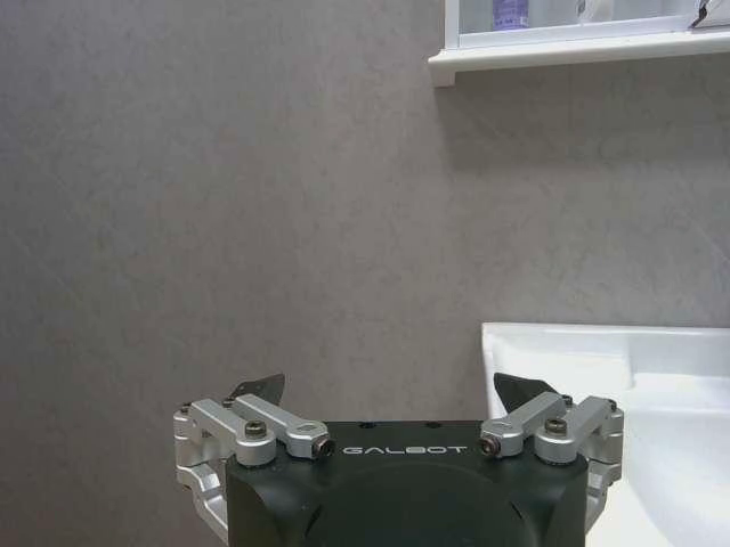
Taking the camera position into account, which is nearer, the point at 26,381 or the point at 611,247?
the point at 611,247

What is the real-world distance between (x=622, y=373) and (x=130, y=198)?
24.8 cm

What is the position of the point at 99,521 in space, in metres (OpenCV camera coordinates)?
(-0.168, 0.153, 0.278)

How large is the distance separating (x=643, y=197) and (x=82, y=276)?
0.927 feet

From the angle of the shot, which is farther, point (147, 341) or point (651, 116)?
point (147, 341)

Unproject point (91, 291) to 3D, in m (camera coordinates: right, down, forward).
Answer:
(-0.154, 0.007, 0.247)

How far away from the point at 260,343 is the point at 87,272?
107 millimetres

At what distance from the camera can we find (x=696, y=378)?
0.610 feet

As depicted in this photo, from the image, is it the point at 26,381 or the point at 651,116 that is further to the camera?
the point at 26,381

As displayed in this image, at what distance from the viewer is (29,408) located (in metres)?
0.271

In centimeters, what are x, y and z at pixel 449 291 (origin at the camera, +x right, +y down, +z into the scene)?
(3.8, 0.6, 20.8)

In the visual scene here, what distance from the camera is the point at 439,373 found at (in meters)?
0.217

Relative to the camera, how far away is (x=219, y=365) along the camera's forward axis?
240mm

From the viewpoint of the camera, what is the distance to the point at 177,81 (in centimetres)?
21.3

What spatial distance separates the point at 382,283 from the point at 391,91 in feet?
0.282

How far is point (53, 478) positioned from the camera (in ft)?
0.905

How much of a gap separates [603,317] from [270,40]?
0.193 meters

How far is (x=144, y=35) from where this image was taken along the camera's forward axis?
21.2cm

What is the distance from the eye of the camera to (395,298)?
213 mm

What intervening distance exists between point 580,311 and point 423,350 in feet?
0.237

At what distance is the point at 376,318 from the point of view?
21.7 centimetres
